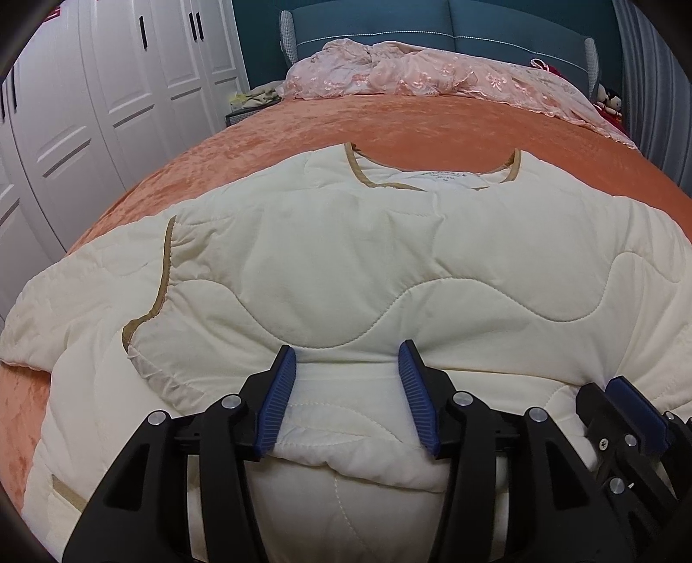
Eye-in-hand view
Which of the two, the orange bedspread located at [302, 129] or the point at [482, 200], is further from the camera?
The orange bedspread located at [302, 129]

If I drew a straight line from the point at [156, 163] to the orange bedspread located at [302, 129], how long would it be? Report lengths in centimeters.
101.2 centimetres

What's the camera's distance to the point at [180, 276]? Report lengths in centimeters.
13.3 centimetres

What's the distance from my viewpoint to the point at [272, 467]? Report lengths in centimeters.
6.8 centimetres

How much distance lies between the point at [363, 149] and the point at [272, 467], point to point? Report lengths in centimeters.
36.6 centimetres

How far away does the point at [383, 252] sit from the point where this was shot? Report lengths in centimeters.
12.6 centimetres

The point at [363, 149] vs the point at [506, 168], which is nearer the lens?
The point at [506, 168]

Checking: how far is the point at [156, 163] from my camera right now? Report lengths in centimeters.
97.2 centimetres

